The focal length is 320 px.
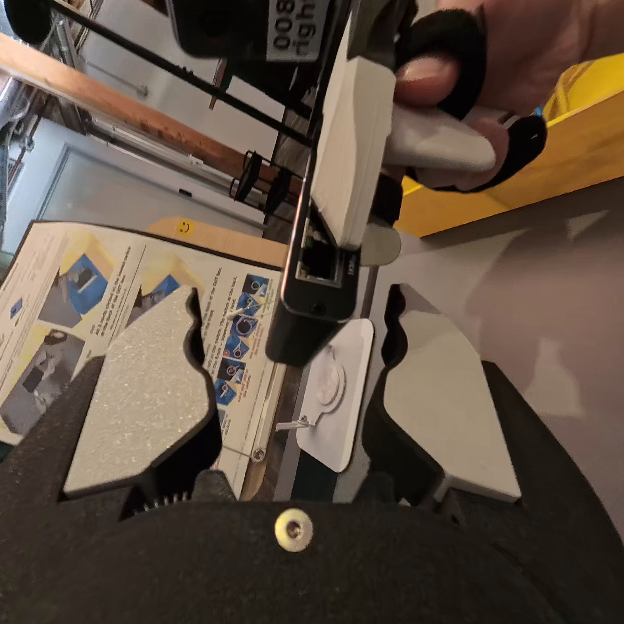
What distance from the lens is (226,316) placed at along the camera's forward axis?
0.41m

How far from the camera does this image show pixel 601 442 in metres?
0.23

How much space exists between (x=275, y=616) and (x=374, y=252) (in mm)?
157

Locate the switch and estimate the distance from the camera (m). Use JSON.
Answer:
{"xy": [313, 296], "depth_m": 0.088}

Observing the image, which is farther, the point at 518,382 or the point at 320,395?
the point at 320,395

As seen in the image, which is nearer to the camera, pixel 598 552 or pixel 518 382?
pixel 598 552

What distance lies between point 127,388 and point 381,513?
0.06 meters

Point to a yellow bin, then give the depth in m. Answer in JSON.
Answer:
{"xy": [577, 139], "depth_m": 0.229}

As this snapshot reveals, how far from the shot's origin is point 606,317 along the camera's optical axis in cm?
24.9

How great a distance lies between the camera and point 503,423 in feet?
0.24

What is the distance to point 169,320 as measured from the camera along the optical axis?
9.9 cm

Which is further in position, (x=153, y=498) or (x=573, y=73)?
(x=573, y=73)

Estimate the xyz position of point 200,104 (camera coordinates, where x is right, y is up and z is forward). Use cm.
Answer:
(-171.2, 314.2, 468.6)

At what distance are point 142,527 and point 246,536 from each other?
0.053 feet

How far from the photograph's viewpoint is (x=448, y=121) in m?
0.11

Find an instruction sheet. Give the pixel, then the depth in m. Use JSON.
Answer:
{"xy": [83, 316], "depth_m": 0.390}

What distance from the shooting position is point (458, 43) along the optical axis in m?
0.10

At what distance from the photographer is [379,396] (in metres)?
0.08

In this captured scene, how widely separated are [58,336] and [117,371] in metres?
0.41

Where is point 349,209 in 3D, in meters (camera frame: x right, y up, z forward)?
(0.010, 0.028, 0.087)
